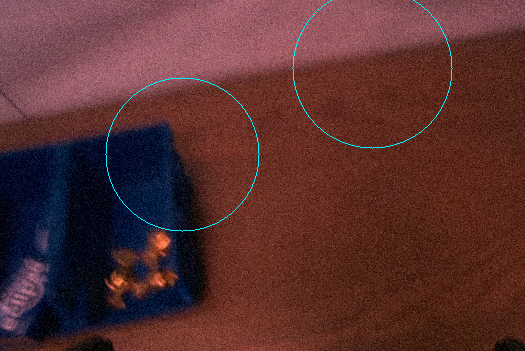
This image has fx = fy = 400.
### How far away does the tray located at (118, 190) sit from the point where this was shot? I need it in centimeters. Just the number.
42.6

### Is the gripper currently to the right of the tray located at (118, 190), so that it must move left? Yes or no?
yes

